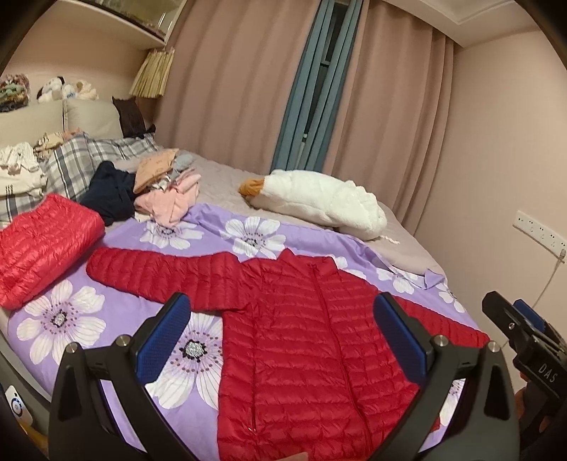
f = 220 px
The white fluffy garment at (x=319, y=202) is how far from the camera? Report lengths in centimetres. 82.1 centimetres
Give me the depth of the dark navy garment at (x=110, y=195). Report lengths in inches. 23.4 inches
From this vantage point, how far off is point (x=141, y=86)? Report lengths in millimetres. 1096 millimetres
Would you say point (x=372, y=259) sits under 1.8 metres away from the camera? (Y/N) Y
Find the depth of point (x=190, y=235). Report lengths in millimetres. 692 millimetres
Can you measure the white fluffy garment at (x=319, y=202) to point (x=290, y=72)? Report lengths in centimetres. 107.3 centimetres
